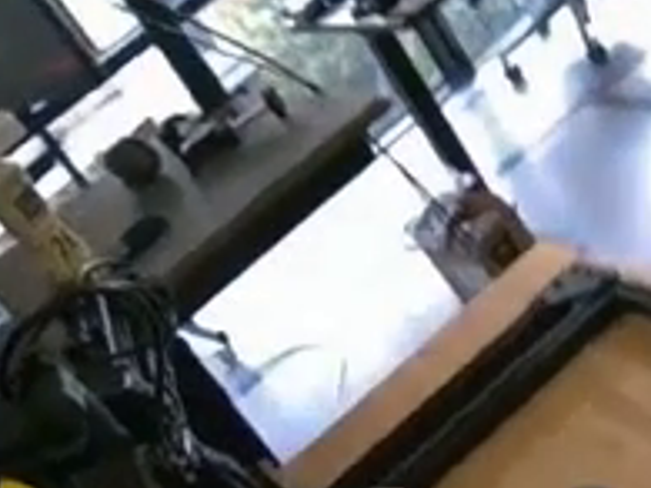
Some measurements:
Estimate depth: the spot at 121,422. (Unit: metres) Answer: About 0.717 metres
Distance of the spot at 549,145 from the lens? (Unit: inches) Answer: About 141.6 inches
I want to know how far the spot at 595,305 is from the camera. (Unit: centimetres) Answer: About 89.6 centimetres
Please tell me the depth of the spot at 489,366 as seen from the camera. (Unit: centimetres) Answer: About 91.2 centimetres
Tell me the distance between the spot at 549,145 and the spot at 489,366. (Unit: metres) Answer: About 2.783 metres
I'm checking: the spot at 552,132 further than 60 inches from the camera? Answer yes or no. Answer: Yes
